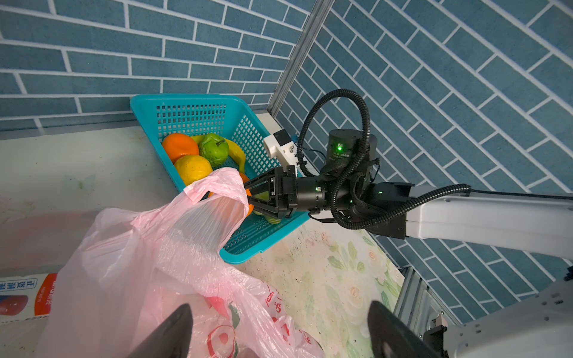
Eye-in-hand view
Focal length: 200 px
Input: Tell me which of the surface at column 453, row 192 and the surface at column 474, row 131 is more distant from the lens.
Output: the surface at column 474, row 131
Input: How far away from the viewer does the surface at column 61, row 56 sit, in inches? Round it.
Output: about 13 in
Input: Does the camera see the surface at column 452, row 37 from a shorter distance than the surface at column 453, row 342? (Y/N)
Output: N
